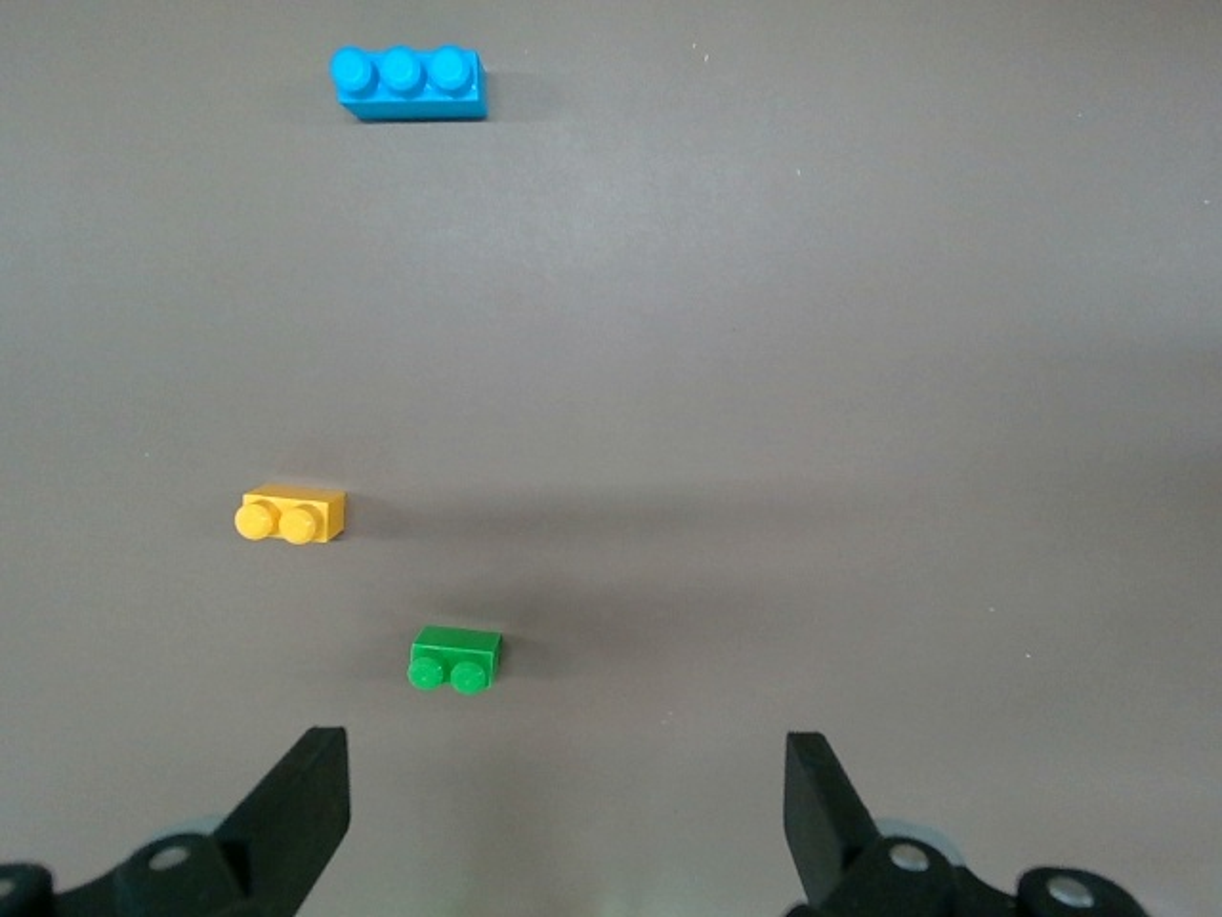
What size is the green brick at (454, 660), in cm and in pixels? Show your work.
Actual span ≈ 6.5 cm
Edge pixels: (411, 655), (496, 665)
Span in the image = √((496 − 411)² + (665 − 655)²) = 86 px
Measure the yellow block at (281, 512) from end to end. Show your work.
Actual span ≈ 7.2 cm
Edge pixels: (240, 509), (344, 519)
Span in the image = √((344 − 240)² + (519 − 509)²) = 104 px
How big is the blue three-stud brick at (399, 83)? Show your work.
Actual span ≈ 9.5 cm
Edge pixels: (335, 83), (484, 83)
Span in the image = 484 − 335 = 149 px
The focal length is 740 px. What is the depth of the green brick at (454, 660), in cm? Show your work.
Distance from the camera = focal length × actual span / span in the image = 740 × 6.5 / 86 = 55.9 cm
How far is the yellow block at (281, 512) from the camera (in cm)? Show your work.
Distance from the camera = focal length × actual span / span in the image = 740 × 7.2 / 104 = 51.2 cm
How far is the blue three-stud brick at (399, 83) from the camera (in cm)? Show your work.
Distance from the camera = focal length × actual span / span in the image = 740 × 9.5 / 149 = 47.2 cm
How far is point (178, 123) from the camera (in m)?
0.523
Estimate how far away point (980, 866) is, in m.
0.643
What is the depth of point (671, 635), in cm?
60.1
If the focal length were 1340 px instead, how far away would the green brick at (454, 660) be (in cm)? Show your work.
Distance from the camera = focal length × actual span / span in the image = 1340 × 6.5 / 86 = 101.3 cm
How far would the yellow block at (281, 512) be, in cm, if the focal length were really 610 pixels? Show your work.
Distance from the camera = focal length × actual span / span in the image = 610 × 7.2 / 104 = 42.2 cm
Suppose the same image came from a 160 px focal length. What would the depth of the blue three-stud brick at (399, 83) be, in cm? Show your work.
Distance from the camera = focal length × actual span / span in the image = 160 × 9.5 / 149 = 10.2 cm
